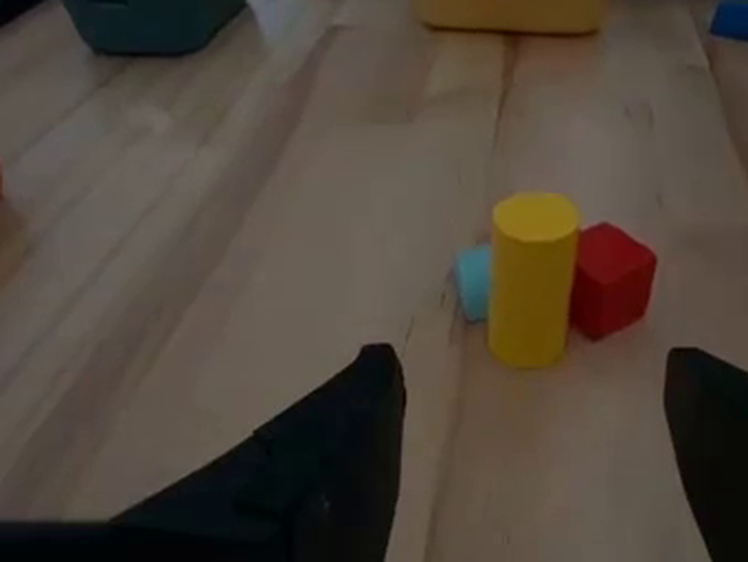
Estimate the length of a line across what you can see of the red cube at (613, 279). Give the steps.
Physical size ≈ 4.0 cm
Edges: (607, 334), (620, 230)
Size in the image = √((620 − 607)² + (334 − 230)²) = 105 px
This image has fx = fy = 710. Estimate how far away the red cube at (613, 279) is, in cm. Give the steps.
Distance from the camera = focal length × physical size ÷ size in the image = 710 × 4.0 ÷ 105 = 27.0 cm
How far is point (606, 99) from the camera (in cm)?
43.5
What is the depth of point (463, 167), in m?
0.37
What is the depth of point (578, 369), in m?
0.26
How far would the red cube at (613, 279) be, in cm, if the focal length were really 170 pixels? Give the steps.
Distance from the camera = focal length × physical size ÷ size in the image = 170 × 4.0 ÷ 105 = 6.5 cm
